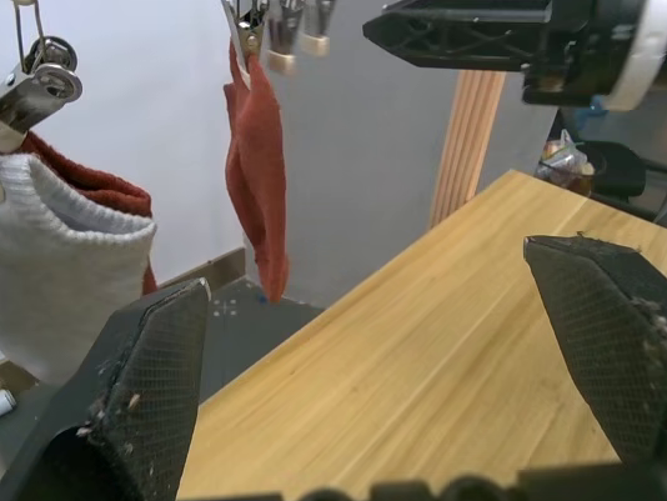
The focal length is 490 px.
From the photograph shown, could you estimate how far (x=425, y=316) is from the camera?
443mm

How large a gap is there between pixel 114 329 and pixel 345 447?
28.5cm

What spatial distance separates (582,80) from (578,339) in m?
0.14

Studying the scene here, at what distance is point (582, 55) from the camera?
0.18 metres

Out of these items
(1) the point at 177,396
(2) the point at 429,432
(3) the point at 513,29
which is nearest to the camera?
(1) the point at 177,396

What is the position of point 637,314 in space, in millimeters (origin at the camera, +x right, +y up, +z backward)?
(43, -9, -68)

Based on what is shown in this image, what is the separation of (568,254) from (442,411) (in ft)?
0.99

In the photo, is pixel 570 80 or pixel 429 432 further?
pixel 429 432

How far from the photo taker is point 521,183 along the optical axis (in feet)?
2.19

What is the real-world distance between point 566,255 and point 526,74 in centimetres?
13.3

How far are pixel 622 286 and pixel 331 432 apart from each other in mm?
295

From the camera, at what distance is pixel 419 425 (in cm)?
35.2

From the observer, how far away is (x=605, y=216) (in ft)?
1.97

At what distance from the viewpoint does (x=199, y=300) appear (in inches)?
4.01

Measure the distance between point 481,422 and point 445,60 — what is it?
0.872ft

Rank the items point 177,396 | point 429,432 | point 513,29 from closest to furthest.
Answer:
point 177,396
point 513,29
point 429,432

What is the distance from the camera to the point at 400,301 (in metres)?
0.46

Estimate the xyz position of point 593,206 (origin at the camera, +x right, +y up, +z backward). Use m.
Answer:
(0.330, 0.056, -0.617)

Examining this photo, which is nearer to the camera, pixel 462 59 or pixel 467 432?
pixel 462 59

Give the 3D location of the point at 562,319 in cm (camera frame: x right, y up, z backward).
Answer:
(4.4, -1.3, -9.3)

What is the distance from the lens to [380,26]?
201 millimetres

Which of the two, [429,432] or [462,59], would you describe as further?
[429,432]

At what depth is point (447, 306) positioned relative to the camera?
457 mm
